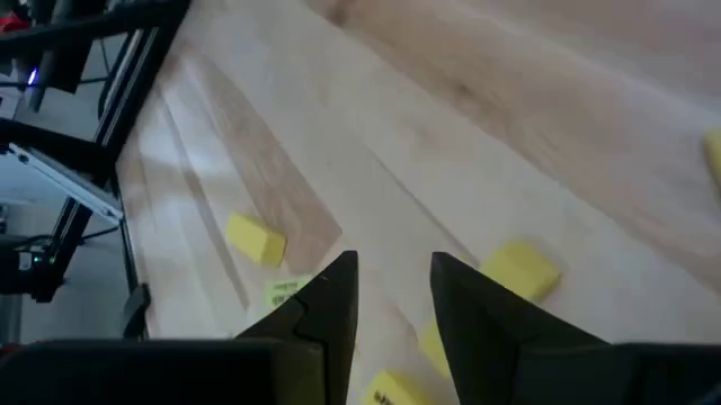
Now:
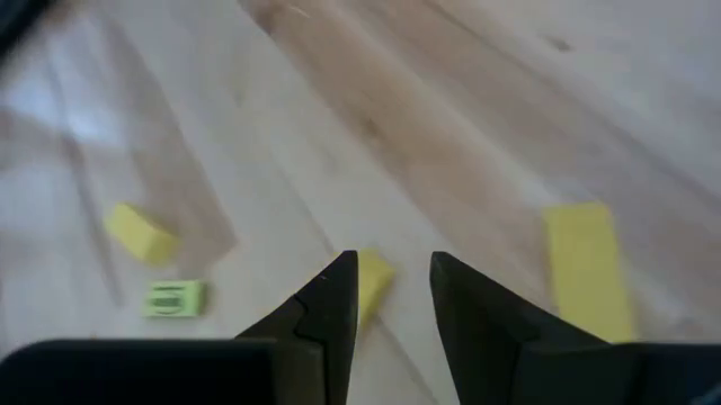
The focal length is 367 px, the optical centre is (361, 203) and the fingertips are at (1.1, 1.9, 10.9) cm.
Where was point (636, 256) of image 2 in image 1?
out of view
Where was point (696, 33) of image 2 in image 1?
out of view
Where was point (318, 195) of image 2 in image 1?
[417, 174]
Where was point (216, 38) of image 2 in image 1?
[295, 46]
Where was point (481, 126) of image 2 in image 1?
[602, 56]
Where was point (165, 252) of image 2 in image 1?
[277, 253]
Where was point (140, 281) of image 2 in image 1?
[260, 282]
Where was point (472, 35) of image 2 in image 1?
out of view
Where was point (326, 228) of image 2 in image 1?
[433, 209]
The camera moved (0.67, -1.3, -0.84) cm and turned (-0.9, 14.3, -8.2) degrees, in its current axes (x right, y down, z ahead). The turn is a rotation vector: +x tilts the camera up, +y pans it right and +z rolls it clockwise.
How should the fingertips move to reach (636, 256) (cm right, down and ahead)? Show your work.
In image 1: out of view, so can't triangulate
Estimated depth ≈ 13.0 cm
Right of the camera ≈ 9.9 cm
Down from the camera ≈ 1.9 cm
Offset = (right, down, depth) - fingertips = (9.9, 1.9, 13.0) - (1.1, 1.9, 10.9) = (8.8, 0.0, 2.1) cm
Between the fingers? no
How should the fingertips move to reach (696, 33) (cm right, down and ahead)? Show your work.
In image 1: out of view, so can't triangulate
Estimated depth ≈ 14.0 cm
Right of the camera ≈ 12.9 cm
Down from the camera ≈ -6.6 cm
Offset = (right, down, depth) - fingertips = (12.9, -6.6, 14.0) - (1.1, 1.9, 10.9) = (11.8, -8.5, 3.1) cm
Between the fingers? no
